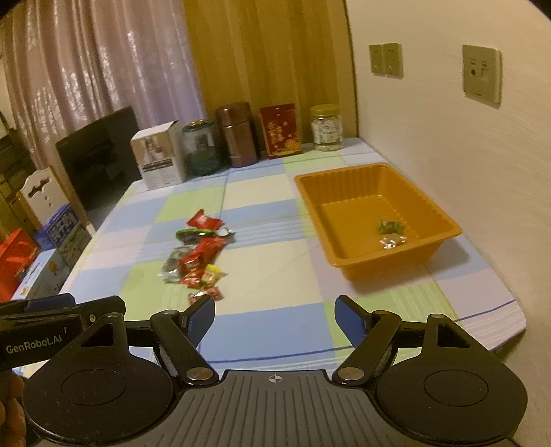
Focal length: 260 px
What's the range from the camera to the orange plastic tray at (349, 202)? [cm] 52.3 cm
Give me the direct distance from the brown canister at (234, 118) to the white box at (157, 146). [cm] 24.2 cm
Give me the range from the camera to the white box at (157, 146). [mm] 680 mm
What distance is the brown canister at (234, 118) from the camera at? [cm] 69.4 cm
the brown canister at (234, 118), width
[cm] 9.2 cm
